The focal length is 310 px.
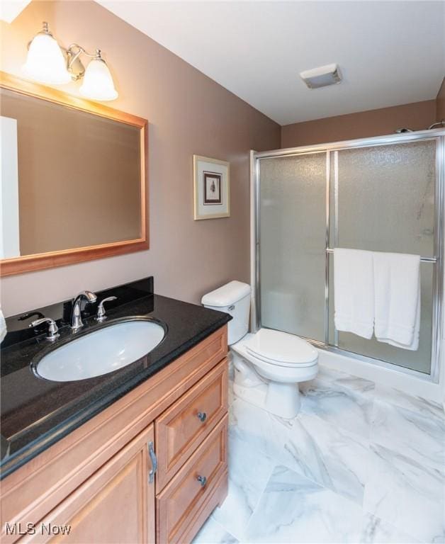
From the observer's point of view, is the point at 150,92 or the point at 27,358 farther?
the point at 150,92

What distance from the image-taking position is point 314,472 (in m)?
1.59

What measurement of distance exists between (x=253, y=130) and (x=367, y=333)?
6.40 ft

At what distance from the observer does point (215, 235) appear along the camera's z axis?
230cm

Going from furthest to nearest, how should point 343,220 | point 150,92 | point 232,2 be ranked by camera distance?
1. point 343,220
2. point 150,92
3. point 232,2

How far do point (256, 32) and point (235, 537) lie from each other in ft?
7.80

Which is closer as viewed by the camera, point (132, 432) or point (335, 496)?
point (132, 432)

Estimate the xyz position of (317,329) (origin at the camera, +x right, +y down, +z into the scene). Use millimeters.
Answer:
(829, 500, 2691)

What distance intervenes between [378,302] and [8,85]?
7.71ft

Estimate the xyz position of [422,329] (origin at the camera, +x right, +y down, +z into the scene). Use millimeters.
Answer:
(1471, 424, 2256)

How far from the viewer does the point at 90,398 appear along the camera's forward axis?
762 millimetres

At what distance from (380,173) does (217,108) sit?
1277 millimetres

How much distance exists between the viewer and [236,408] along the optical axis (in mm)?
2078

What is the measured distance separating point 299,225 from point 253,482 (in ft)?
6.25

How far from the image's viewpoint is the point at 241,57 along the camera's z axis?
6.04ft

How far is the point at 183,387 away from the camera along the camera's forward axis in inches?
42.1

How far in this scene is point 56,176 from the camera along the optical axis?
1240 millimetres

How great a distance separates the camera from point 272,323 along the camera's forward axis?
116 inches

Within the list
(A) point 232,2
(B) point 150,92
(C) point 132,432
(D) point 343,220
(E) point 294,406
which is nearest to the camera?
(C) point 132,432

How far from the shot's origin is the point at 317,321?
8.80ft

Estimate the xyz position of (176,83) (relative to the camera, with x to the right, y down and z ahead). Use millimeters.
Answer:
(-271, -1117, 1822)

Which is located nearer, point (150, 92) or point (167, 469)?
point (167, 469)

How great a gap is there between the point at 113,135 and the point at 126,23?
0.56 m
